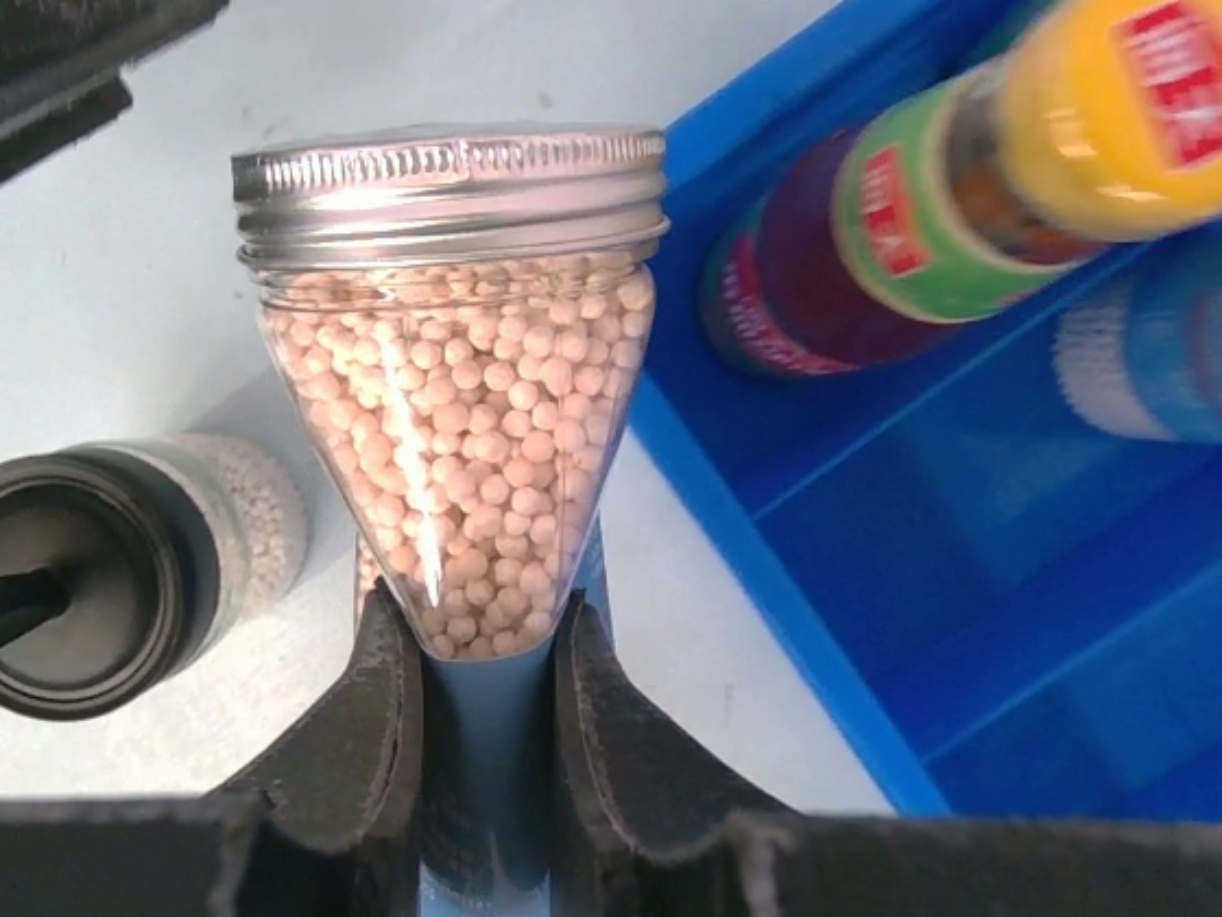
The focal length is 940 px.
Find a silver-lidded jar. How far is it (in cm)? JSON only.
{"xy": [444, 252], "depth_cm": 10.2}
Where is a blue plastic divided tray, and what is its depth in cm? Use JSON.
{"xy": [1100, 623], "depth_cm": 25.6}
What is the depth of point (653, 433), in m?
0.228
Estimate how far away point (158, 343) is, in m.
0.313
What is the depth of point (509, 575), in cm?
11.3
